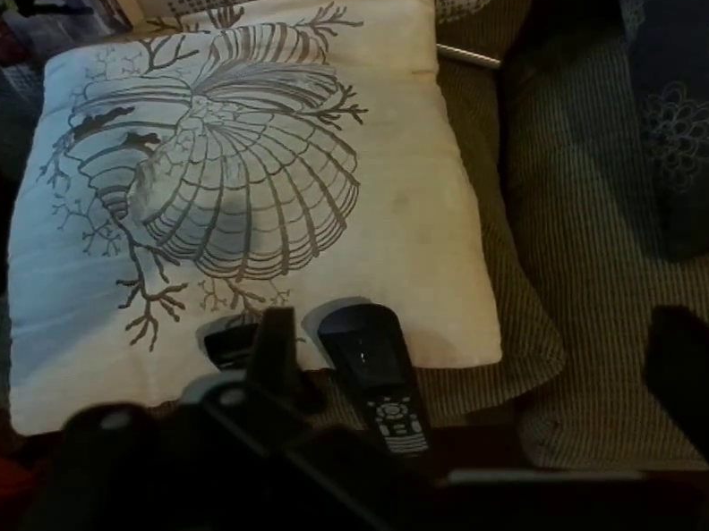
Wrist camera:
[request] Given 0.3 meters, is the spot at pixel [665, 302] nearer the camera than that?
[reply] no
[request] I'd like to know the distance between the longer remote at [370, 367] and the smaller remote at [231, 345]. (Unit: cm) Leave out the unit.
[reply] 10.9
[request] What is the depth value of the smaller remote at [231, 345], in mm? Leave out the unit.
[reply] 489
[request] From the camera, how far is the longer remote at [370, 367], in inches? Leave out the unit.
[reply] 20.3
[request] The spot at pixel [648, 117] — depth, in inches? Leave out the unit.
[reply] 23.6
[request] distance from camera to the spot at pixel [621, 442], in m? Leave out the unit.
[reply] 0.585
